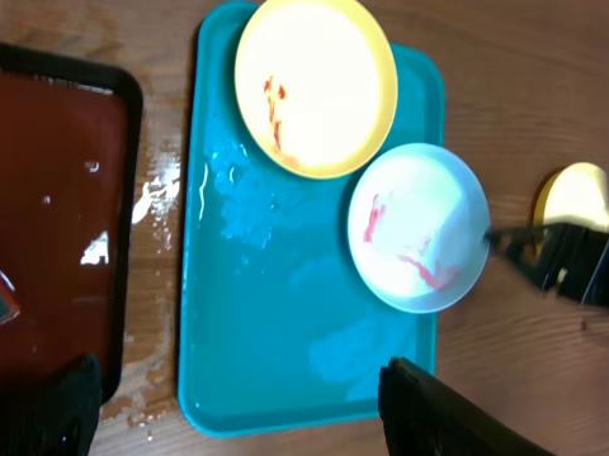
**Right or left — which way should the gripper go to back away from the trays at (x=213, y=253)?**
Right

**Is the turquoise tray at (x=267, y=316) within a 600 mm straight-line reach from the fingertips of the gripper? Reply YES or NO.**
YES

